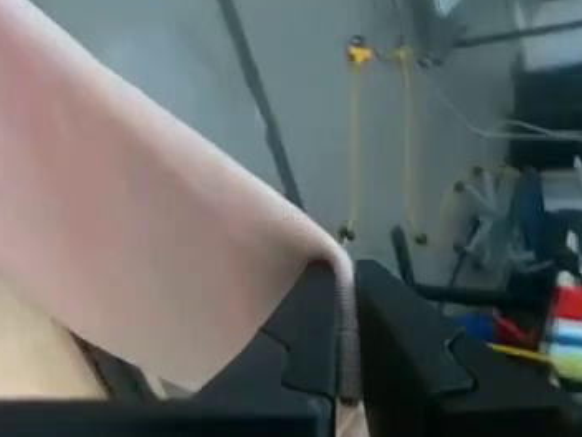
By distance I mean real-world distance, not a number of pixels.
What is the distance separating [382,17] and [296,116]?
0.96 meters

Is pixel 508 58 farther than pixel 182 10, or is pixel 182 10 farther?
pixel 508 58

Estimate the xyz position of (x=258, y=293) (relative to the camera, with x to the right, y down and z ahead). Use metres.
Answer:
(-0.008, 0.018, 0.130)

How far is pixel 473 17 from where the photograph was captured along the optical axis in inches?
128.46

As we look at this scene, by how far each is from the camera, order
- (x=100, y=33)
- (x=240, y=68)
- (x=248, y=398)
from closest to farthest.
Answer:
(x=248, y=398)
(x=100, y=33)
(x=240, y=68)

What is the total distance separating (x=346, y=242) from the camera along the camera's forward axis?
2381 millimetres

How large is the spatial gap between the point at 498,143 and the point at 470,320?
165.9 cm

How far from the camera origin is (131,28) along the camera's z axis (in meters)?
1.45

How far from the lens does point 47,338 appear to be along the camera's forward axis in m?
0.31

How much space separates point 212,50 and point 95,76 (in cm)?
164.9

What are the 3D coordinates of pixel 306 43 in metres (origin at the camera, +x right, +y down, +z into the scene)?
(0.061, -0.690, 2.106)

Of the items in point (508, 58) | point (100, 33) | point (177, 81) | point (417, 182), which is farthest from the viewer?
point (508, 58)

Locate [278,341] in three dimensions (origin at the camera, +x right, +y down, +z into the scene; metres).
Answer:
(-0.002, 0.016, 0.070)

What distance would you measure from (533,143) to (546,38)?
0.79 m

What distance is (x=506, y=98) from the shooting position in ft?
14.31

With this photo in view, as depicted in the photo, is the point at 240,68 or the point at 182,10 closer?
the point at 182,10

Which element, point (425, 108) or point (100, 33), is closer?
point (100, 33)

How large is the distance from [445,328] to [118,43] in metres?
1.51

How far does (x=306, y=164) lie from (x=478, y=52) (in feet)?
7.55

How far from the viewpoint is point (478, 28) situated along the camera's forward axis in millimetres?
3323

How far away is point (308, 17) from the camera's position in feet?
6.94

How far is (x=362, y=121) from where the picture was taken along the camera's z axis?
8.166 feet

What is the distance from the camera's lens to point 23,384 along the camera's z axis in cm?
29.9
